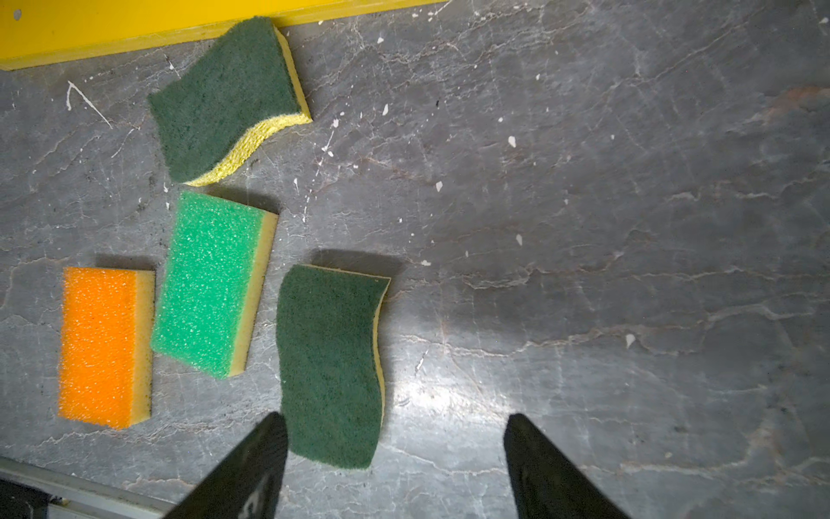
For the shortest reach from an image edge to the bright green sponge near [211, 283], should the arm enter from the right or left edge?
left
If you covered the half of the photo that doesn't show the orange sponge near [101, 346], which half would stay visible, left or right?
left
